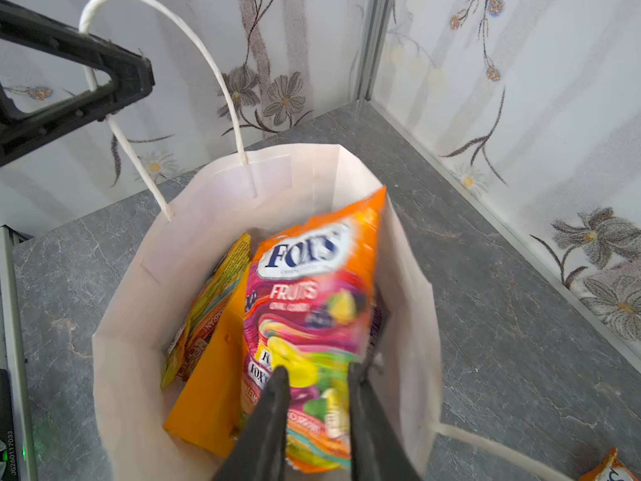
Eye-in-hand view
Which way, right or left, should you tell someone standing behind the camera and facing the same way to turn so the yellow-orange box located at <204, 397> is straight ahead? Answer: Left
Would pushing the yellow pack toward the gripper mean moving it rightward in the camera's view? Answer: Yes
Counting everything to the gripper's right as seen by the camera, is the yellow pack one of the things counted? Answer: No
